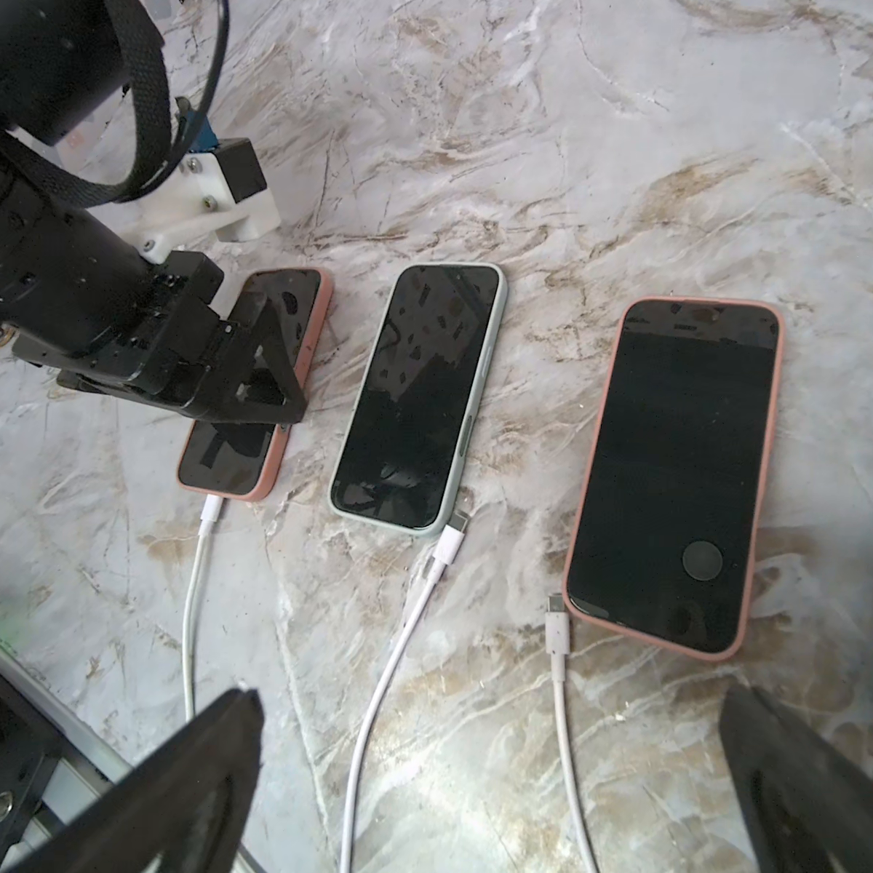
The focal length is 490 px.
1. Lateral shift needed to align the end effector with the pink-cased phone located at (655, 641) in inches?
right: 2.5 inches
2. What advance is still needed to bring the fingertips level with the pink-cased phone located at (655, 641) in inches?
about 3.2 inches
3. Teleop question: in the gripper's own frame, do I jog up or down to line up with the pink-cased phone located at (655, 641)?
down
